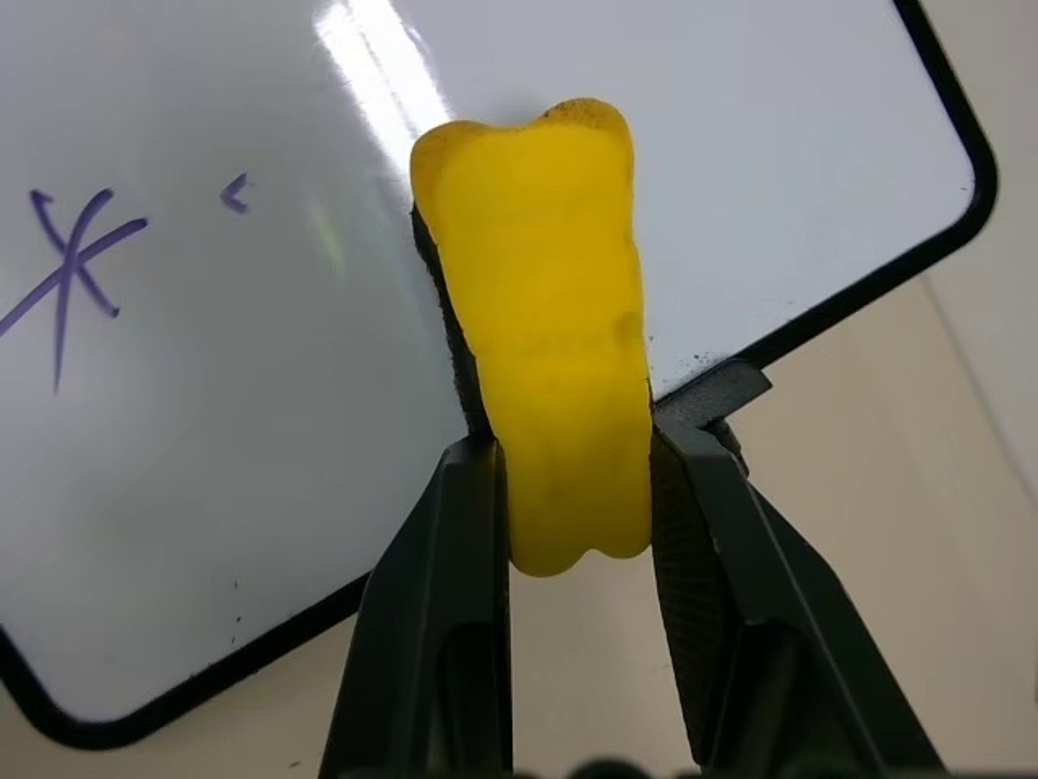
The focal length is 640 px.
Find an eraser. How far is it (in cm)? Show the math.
Position in the image: (550, 391)
Opposite edges: (513, 127), (589, 550)
Apparent size = √((589 − 513)² + (550 − 127)²) = 430 px
True size ≈ 6.1 cm
Depth = focal length × true size ÷ apparent size = 640 × 6.1 ÷ 430 = 9.1 cm
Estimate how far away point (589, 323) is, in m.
0.090
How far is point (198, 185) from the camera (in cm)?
11.1
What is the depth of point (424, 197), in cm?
9.2
